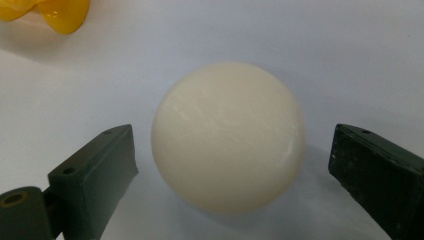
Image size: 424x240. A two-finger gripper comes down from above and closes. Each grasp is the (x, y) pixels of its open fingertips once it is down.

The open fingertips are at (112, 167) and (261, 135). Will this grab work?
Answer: No

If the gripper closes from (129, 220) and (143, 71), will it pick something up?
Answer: No

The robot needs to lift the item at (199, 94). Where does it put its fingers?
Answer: [[153, 174], [305, 105]]

